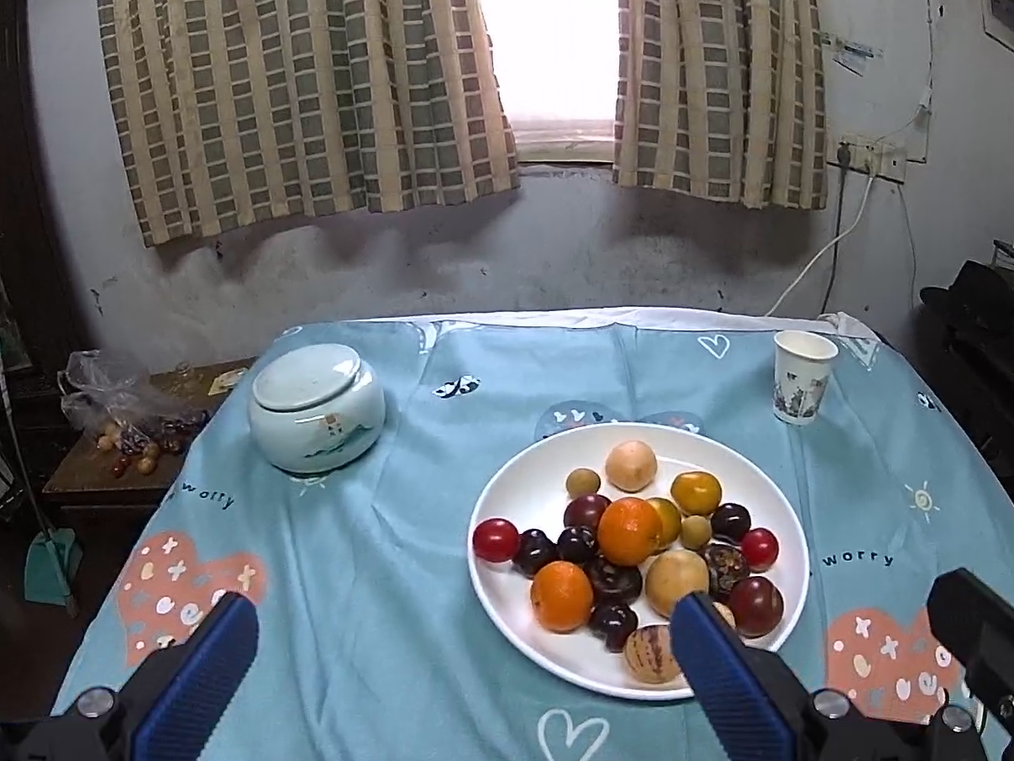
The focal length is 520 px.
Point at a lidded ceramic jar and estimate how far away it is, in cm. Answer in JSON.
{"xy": [318, 409], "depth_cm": 44.4}
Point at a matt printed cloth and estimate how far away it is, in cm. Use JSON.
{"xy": [380, 672], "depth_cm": 31.9}
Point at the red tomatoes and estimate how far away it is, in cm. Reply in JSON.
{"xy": [495, 540], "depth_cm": 34.6}
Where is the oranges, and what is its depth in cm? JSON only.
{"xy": [629, 531], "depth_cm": 31.6}
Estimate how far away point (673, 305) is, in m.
1.104
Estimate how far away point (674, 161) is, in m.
0.805
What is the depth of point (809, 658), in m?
0.278
